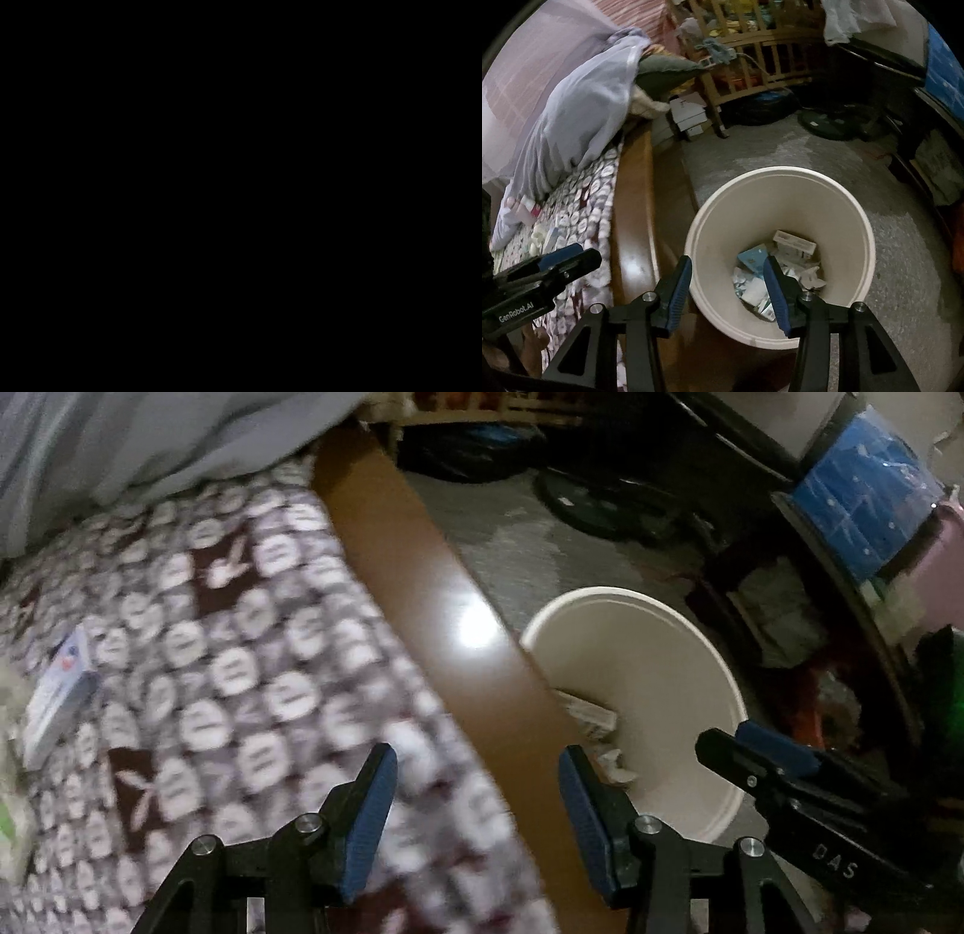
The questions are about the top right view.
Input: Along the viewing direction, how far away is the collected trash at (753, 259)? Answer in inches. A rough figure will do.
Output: About 16in
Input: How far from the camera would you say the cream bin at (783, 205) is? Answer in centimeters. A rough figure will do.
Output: About 35cm
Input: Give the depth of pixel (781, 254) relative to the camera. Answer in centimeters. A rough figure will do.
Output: About 44cm
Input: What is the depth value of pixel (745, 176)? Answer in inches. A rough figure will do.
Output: About 12in
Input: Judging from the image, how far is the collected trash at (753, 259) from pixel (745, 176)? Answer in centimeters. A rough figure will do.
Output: About 19cm
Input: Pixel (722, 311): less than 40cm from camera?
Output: Yes
